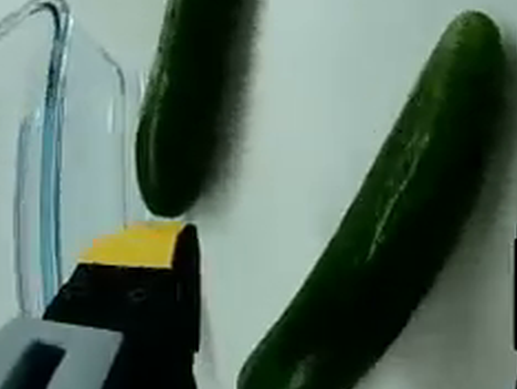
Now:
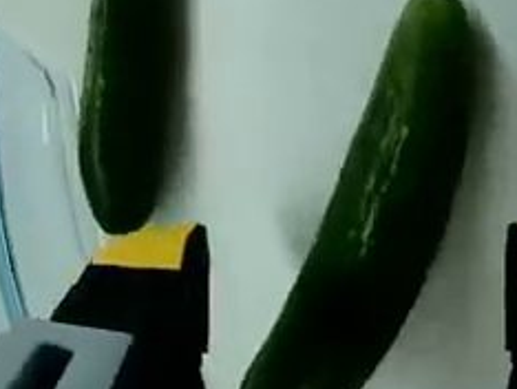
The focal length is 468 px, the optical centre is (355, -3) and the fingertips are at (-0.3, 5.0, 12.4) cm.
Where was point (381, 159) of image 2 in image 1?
[401, 164]
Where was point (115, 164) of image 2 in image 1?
[167, 157]
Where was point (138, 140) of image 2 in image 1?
[190, 136]
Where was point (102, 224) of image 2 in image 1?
[150, 208]
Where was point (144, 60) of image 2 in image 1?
[206, 66]
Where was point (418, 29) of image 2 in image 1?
[453, 51]
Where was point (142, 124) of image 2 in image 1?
[196, 123]
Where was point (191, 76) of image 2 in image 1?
[251, 81]
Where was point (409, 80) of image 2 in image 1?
[438, 98]
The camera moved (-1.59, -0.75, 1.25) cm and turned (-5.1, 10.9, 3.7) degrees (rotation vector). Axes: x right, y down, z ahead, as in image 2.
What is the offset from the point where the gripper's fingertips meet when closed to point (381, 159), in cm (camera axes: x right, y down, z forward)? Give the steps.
Match in image 1: (401, 164)
Lens distortion: small
With the camera's turn undone = (401, 164) rotated by (5.1, -10.9, -3.7) degrees = (321, 118)
Shift in x = 321 - 381 = -60 px
Pixels from centre = 321 - 355 = -34 px
Depth = (focal length · move right - pixels from centre · move ahead) / shift = (468 · (-1.59) - (-34) · 1.25) / (-60) = (-744.12 - (-42.5)) / (-60) = -701.62 / (-60) = 11.7 cm
Right of the camera ≈ 0.7 cm
Down from the camera ≈ 4.2 cm
From the fingertips = (right, down, depth) - fingertips = (0.7, 4.2, 11.7) - (-0.3, 5.0, 12.4) = (1.0, -0.8, -0.7) cm
Between the fingers? yes
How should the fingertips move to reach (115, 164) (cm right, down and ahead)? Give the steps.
Match in image 1: (167, 157)
Lens distortion: too large to triangulate
Depth by eye ≈ 14.1 cm
Right of the camera ≈ -8.4 cm
Down from the camera ≈ 5.9 cm
From the fingertips = (right, down, depth) - fingertips = (-8.4, 5.9, 14.1) - (-0.3, 5.0, 12.4) = (-8.1, 0.9, 1.7) cm
Between the fingers? no
